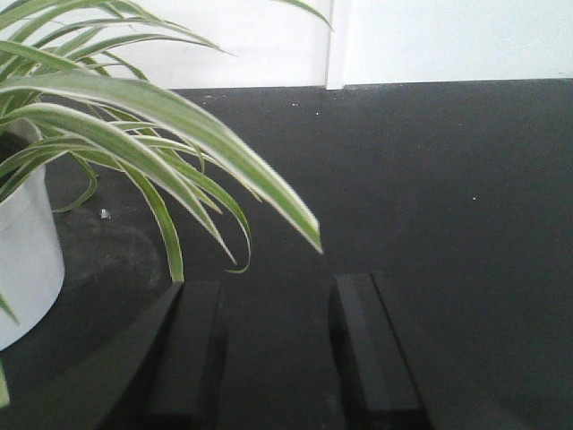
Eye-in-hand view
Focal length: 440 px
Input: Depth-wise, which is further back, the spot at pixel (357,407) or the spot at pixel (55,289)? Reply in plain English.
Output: That would be the spot at pixel (55,289).
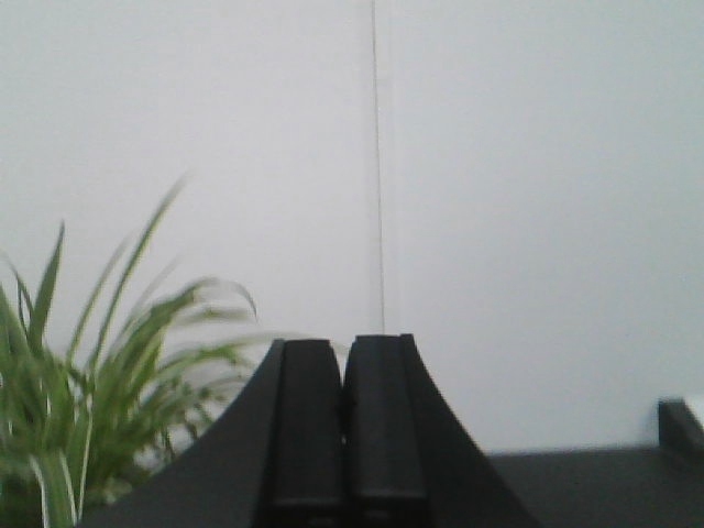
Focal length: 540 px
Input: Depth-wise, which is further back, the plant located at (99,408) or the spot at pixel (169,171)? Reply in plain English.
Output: That would be the spot at pixel (169,171).
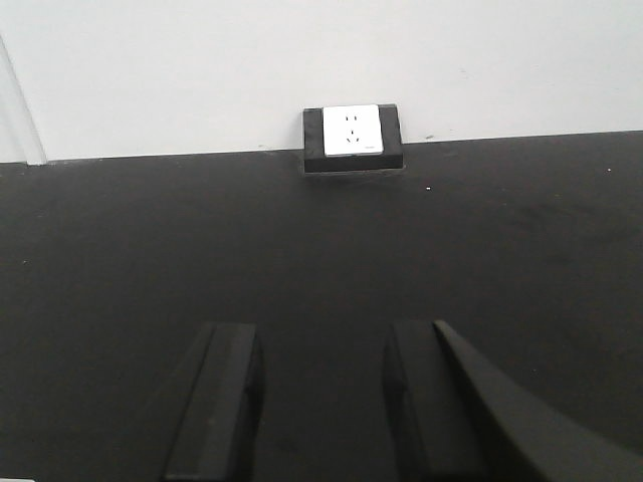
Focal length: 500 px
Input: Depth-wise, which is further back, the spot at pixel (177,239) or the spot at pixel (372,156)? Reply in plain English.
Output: That would be the spot at pixel (372,156).
